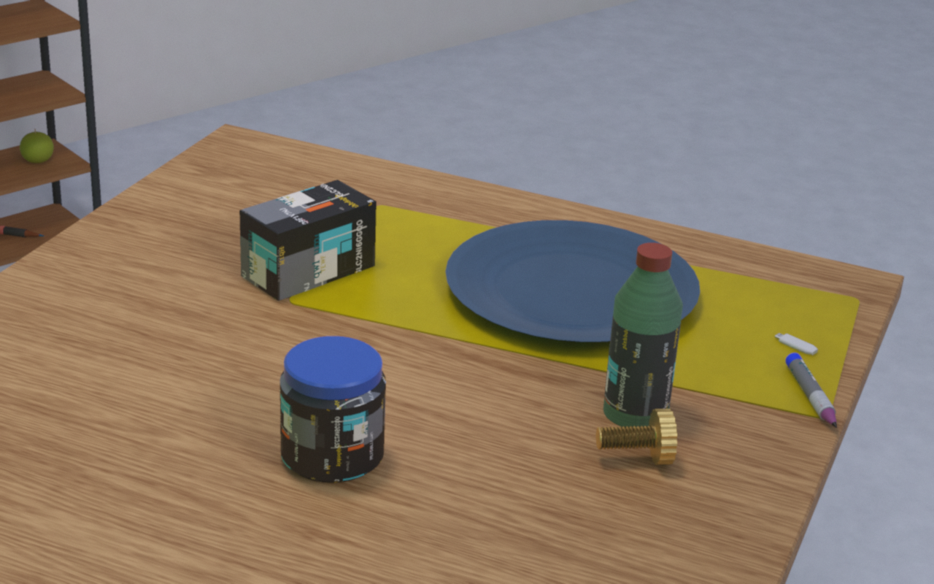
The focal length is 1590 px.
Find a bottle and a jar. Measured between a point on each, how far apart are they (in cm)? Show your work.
Bottle: pixel (643, 340), depth ≈ 137.6 cm
Jar: pixel (332, 409), depth ≈ 128.6 cm
Gap in the image plane ≈ 26.7 cm
Depth gap = 137.6 - 128.6 = 9.0 cm
Total distance = √(gap in the image plane² + depth gap²) = √(26.7² + 9.0²) = 28.2 cm
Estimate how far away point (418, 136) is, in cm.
411.3
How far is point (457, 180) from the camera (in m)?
1.863
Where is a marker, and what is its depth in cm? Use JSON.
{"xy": [811, 388], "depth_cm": 146.6}
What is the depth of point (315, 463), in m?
1.314
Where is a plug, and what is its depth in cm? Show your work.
Pixel: (797, 344)
Edge pixels: (777, 335), (815, 352)
Span in the image = √((815 - 777)² + (352 - 335)²) = 42 px
True span ≈ 4.2 cm
Distance = focal length · true span / span in the image = 1590 · 4.2 / 42 = 159.0 cm
